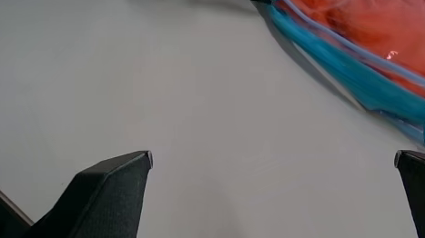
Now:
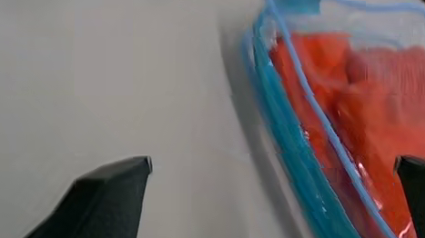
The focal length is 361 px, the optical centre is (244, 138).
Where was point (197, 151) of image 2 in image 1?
[243, 71]
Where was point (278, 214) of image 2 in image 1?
[309, 92]
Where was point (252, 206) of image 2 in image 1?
[291, 91]
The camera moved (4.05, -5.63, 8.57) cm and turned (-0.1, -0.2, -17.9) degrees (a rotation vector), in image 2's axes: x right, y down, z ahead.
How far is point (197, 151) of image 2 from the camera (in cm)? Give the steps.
Same point in image 1: (243, 71)
Lens distortion: small
Without the rotation = (243, 71) rotated by (0.1, 0.2, 17.9) degrees = (265, 73)
Parallax in y = 73 − 151 = -78 px
Pixels from centre = 73 − 138 = -65 px
Depth = (focal length × move down − pixels from centre × move ahead) / parallax = (361 × (-5.63) − (-65) × 8.57) / (-78) = (-2032.43 − (-557.05)) / (-78) = -1475.38 / (-78) = 18.9 cm
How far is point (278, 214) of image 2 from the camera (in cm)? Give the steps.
Same point in image 1: (309, 92)
Lens distortion: small
Without the rotation = (309, 92) rotated by (0.1, 0.2, 17.9) degrees = (321, 114)
Parallax in y = 114 − 214 = -100 px
Pixels from centre = 114 − 138 = -24 px
Depth = (focal length × move down − pixels from centre × move ahead) / parallax = (361 × (-5.63) − (-24) × 8.57) / (-100) = (-2032.43 − (-205.68)) / (-100) = -1826.75 / (-100) = 18.3 cm
